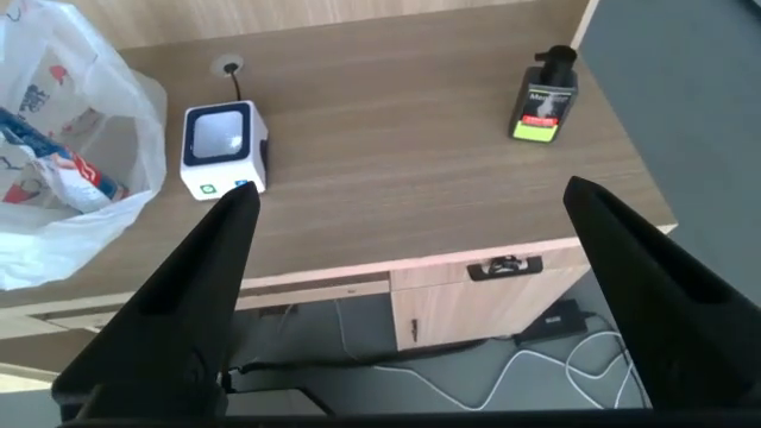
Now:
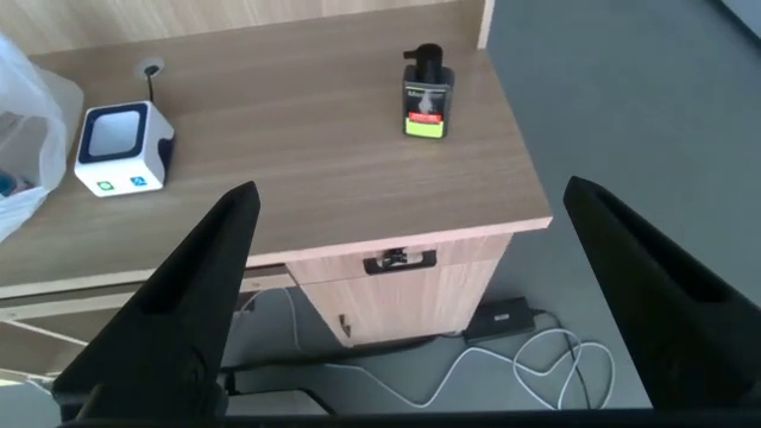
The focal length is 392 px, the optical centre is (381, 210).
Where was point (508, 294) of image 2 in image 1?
hidden
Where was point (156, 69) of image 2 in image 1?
[235, 67]
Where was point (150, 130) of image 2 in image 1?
[254, 131]
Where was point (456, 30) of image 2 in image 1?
[544, 30]
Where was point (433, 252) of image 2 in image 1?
[538, 258]
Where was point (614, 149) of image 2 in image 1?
[654, 150]
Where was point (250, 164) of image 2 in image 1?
[352, 167]
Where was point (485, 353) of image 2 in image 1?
[537, 356]
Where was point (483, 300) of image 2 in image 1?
hidden
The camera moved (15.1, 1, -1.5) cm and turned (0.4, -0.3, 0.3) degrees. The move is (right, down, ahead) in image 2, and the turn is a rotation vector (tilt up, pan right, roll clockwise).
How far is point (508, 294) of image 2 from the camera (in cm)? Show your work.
Match in image 1: hidden, so can't triangulate
Depth ≈ 119.0 cm
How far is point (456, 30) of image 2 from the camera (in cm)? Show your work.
Match in image 1: (544, 30)
Lens distortion: small
Without the rotation = (544, 30) rotated by (-0.4, 0.3, -0.3) degrees = (545, 32)
Disparity in x = 545 − 456 = 89 px
Pixels from centre = 545 − 381 = 164 px
Depth = (focal length × move right − pixels from centre × move ahead) ÷ disparity = (392 × 15.1 − 164 × (-1.5)) ÷ 89 = (5919.2 − (-246)) ÷ 89 = 6165.2 ÷ 89 = 69.3 cm
